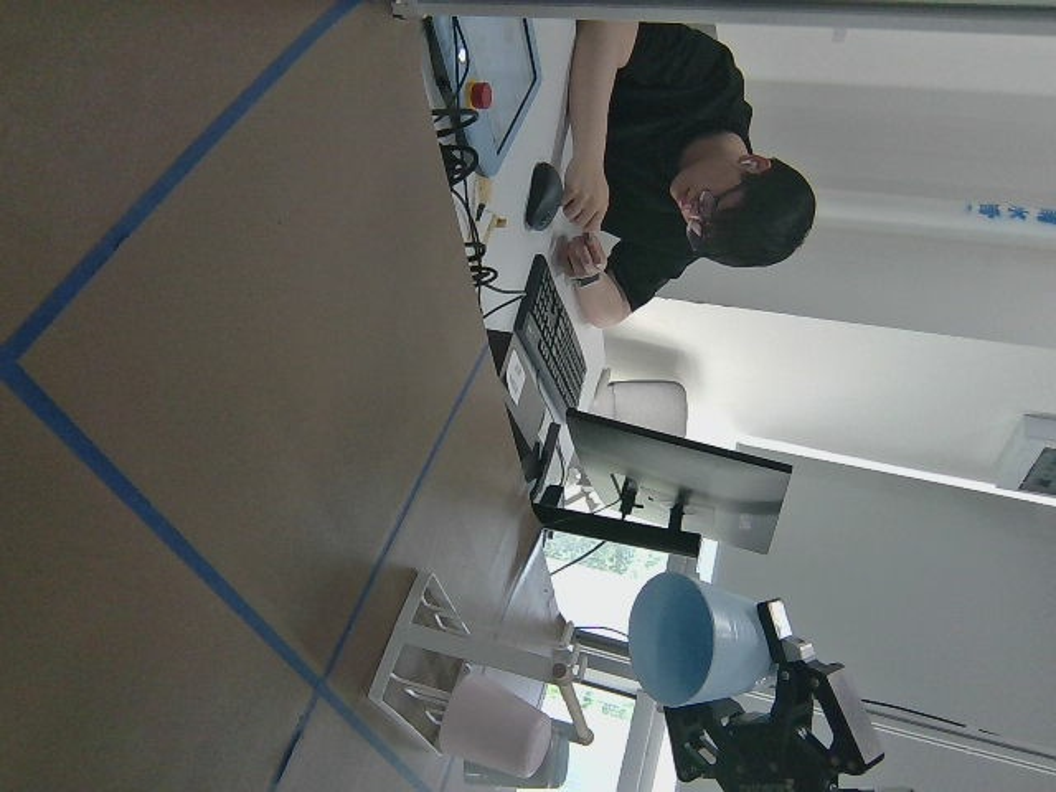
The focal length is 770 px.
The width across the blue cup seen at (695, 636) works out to 4 inches.
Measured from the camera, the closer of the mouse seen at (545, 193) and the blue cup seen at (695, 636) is the blue cup.
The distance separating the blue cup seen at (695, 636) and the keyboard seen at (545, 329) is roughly 32 inches.
